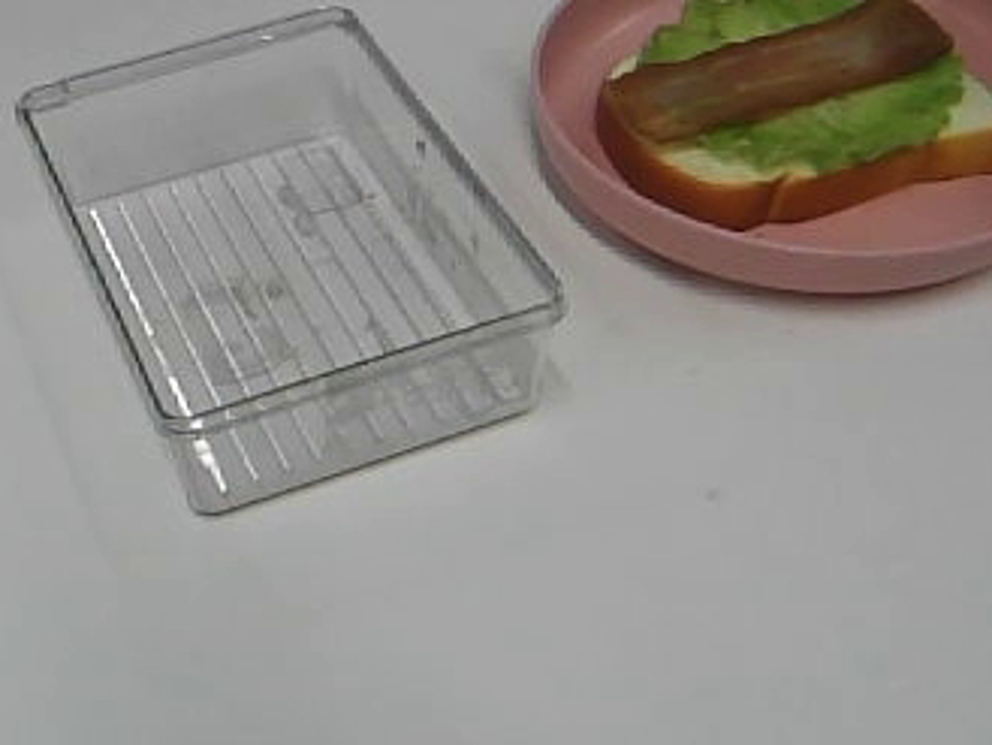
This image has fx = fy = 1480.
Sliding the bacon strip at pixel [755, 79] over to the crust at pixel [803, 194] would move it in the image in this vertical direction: down.
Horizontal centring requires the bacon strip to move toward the left.
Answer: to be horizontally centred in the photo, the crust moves left.
